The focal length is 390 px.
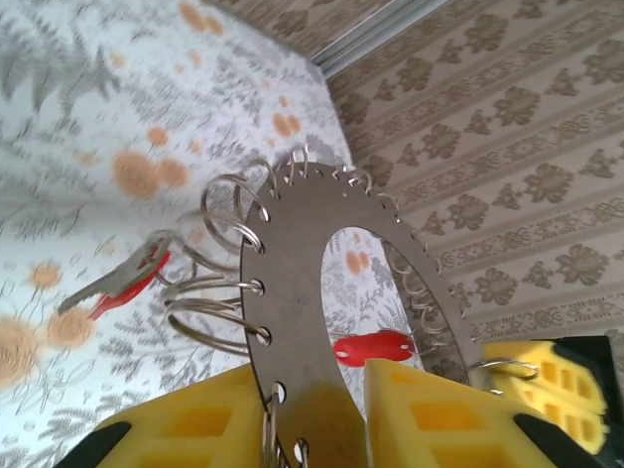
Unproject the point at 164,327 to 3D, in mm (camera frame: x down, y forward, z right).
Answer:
(77, 319, -122)

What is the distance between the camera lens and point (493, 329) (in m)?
0.686

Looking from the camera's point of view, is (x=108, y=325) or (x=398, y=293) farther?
(x=398, y=293)

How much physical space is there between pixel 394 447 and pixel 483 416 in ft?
0.052

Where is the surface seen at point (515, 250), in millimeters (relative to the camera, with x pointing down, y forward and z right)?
(28, 662, 351)

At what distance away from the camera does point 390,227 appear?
149 millimetres

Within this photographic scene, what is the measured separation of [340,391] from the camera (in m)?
0.091

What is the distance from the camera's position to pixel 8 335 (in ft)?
0.767

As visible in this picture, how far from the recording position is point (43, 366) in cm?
24.2

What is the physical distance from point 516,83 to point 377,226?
2.137 feet

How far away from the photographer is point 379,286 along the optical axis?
669mm

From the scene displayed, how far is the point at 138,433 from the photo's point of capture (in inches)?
2.41

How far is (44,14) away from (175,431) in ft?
1.294

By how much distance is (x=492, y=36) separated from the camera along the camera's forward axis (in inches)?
26.13

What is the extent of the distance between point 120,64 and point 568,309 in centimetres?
71.9

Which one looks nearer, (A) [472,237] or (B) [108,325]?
(B) [108,325]

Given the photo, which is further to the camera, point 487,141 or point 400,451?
point 487,141
